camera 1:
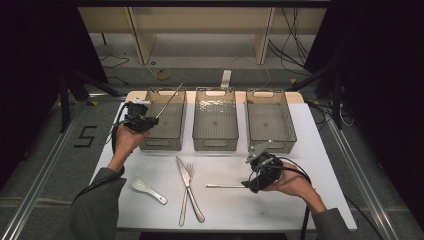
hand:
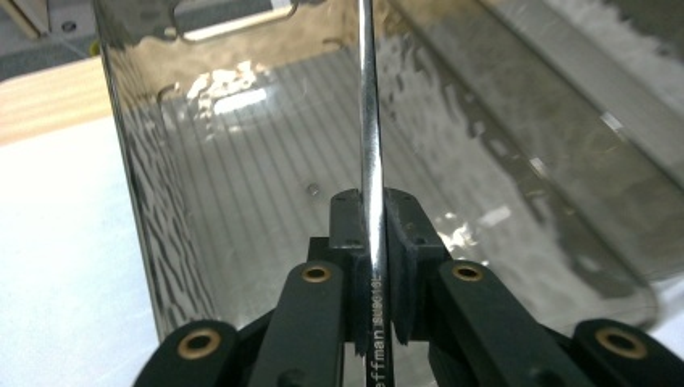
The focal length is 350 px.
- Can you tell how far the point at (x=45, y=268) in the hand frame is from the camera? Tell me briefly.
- Approximately 19.1 centimetres.
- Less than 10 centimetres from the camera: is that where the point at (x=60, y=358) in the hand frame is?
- no
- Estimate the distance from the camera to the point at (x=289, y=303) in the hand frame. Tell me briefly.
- Roughly 6.3 centimetres.
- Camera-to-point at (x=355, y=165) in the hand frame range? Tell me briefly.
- Around 22.8 centimetres.
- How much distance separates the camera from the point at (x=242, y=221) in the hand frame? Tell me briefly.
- 20.7 centimetres, roughly.
